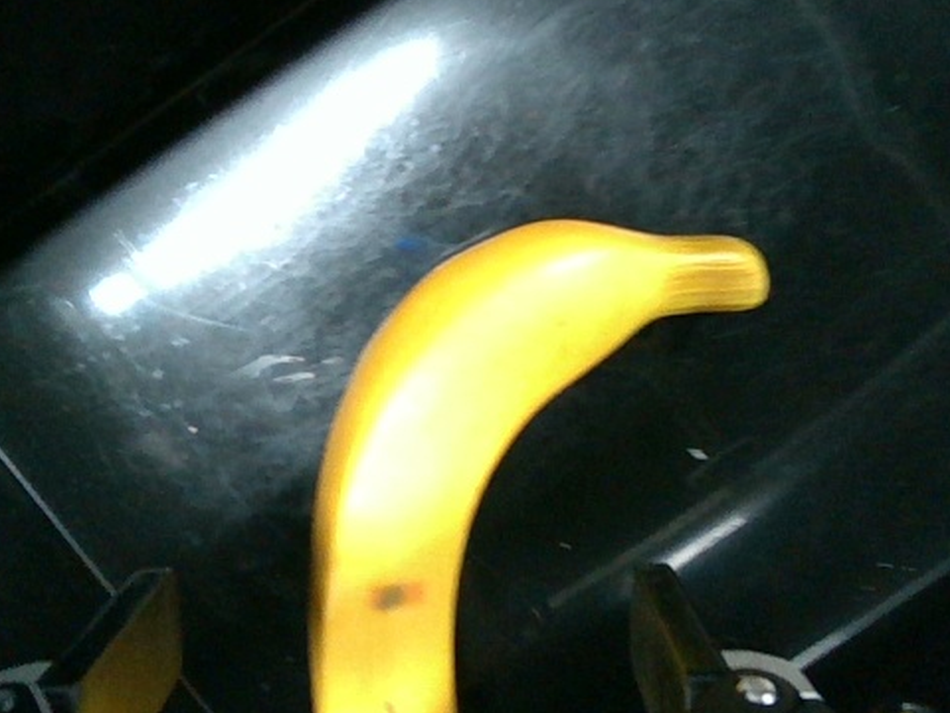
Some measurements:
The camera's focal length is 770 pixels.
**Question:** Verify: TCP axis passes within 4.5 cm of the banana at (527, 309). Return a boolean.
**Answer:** false

